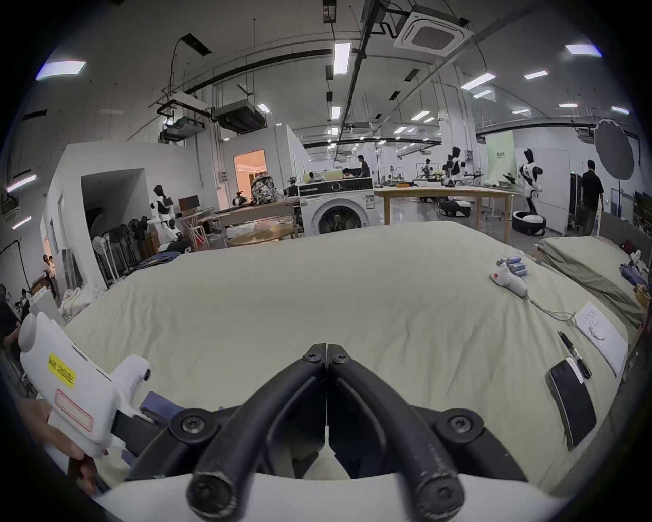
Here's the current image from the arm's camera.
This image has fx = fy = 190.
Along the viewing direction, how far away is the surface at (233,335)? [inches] About 14.3 inches from the camera.
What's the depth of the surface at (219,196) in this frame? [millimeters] About 5422 millimeters.
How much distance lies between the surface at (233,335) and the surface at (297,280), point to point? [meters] I'd say 0.254 meters.
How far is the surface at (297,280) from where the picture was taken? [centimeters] Around 56.7 centimeters.
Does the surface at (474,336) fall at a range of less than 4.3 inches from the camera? Nope
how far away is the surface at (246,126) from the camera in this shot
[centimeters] Somewhere near 476.3 centimeters.
